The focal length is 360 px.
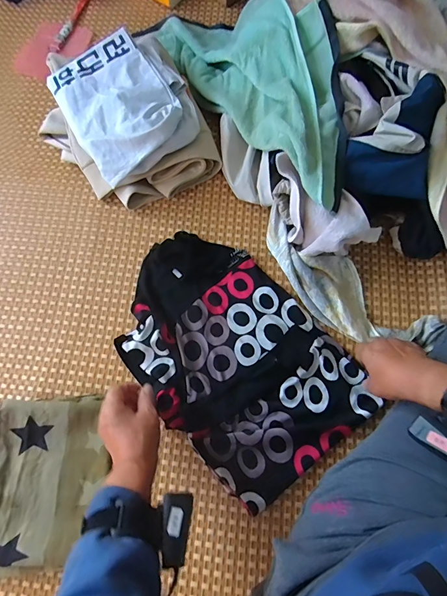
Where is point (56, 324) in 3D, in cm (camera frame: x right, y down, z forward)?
(-27.9, 4.5, 60.4)

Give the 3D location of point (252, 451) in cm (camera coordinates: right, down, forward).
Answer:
(4.2, 22.4, 52.6)

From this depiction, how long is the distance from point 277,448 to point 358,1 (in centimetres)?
68.5

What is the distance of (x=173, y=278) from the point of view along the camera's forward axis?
1.984ft

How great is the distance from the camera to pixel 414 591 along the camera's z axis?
7.77 inches

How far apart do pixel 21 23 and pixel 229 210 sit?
0.652 meters

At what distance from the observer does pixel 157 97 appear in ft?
2.013

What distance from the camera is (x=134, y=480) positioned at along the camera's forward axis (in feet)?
1.290

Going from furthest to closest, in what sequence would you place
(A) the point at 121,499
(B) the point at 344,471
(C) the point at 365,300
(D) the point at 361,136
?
(C) the point at 365,300, (D) the point at 361,136, (B) the point at 344,471, (A) the point at 121,499

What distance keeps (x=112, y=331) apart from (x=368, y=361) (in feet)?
1.307

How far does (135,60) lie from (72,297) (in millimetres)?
429

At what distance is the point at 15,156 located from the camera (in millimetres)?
699

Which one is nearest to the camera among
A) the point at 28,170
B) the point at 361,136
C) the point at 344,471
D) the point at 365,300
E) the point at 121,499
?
the point at 121,499

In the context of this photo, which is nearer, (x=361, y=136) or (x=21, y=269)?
(x=361, y=136)

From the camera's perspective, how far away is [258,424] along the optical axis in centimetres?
53.5

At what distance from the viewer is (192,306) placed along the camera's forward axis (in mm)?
590

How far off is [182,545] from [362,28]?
2.439ft

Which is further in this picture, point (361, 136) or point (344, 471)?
point (361, 136)

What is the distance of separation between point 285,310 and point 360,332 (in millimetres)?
123

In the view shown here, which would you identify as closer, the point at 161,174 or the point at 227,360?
the point at 227,360

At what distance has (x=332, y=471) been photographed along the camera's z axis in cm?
46.5

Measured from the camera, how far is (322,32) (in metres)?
0.580

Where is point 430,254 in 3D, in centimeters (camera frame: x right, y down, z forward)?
(33.8, -7.1, 59.0)
